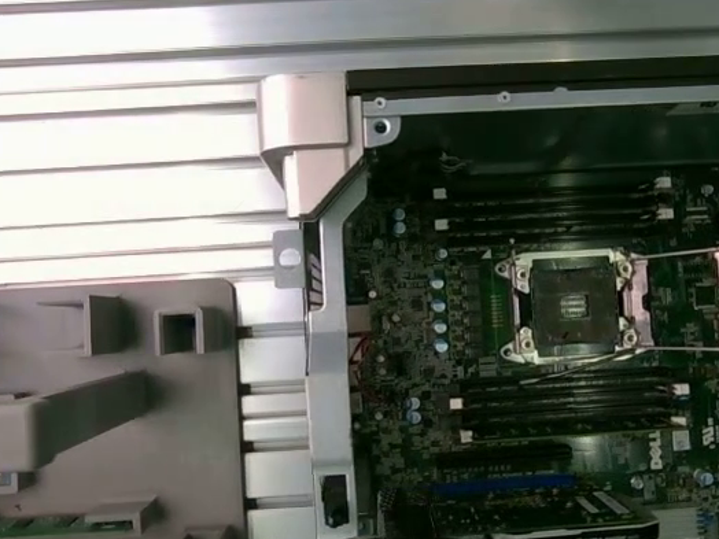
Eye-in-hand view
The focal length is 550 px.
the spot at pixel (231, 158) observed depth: 39 cm
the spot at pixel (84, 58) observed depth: 40 cm
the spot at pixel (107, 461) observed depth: 37 cm
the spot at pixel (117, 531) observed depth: 34 cm
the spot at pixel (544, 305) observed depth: 36 cm
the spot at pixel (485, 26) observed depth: 40 cm
